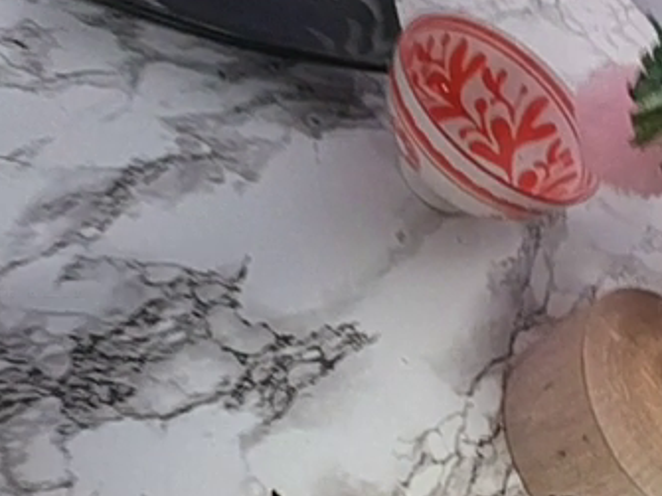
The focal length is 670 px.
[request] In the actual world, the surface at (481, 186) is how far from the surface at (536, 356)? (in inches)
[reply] Close to 3.0 in.
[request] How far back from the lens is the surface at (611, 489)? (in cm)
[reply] Looks like 22.3 cm.
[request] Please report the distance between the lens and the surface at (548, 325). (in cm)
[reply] About 31.0 cm from the camera.
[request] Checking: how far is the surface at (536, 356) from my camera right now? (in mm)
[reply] Close to 266 mm.
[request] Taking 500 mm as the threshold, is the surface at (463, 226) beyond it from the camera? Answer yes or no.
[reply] no
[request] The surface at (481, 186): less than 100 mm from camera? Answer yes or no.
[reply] no
